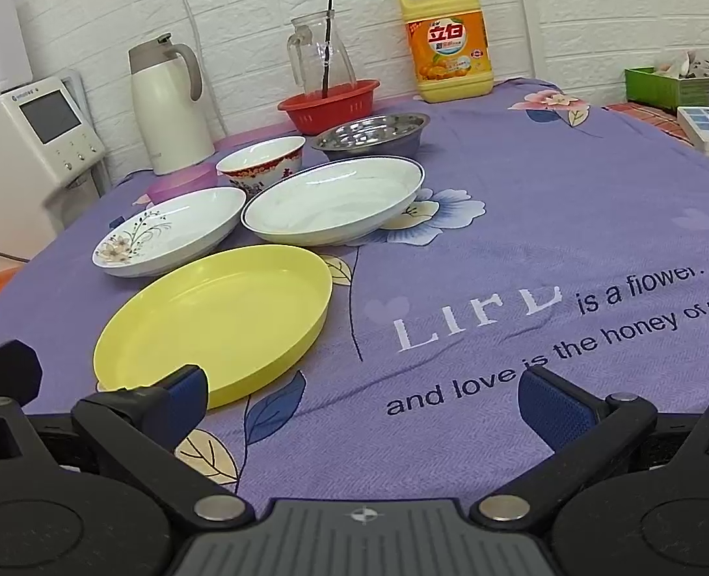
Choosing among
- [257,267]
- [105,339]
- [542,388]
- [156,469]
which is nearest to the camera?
[156,469]

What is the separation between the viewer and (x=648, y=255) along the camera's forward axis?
279 mm

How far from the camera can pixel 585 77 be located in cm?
88.7

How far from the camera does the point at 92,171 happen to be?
963 millimetres

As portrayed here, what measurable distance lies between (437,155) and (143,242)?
357mm

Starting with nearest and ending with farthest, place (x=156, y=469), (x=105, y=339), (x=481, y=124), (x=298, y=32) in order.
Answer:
1. (x=156, y=469)
2. (x=105, y=339)
3. (x=481, y=124)
4. (x=298, y=32)

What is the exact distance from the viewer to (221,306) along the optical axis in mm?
362

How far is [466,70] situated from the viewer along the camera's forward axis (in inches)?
30.83

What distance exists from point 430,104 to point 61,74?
79.9 cm

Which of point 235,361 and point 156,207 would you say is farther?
point 156,207

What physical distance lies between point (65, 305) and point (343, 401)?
0.354m

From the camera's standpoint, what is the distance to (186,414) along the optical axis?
0.115 meters

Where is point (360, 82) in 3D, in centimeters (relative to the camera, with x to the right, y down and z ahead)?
(0.9, -37.2, 82.5)

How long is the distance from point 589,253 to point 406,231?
156 mm

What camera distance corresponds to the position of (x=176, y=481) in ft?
0.211

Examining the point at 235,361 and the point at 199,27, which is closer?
the point at 235,361

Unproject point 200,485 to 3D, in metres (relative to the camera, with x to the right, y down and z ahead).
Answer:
(-0.022, 0.029, 0.064)

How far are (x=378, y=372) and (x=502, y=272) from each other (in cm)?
11.3

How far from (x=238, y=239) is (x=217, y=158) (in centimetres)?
44.1

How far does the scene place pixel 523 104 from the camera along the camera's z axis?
27.09 inches

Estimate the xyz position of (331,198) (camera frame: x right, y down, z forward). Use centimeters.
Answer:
(-2.4, -9.0, 48.7)

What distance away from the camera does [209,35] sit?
0.845 metres

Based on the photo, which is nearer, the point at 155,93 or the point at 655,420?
the point at 655,420
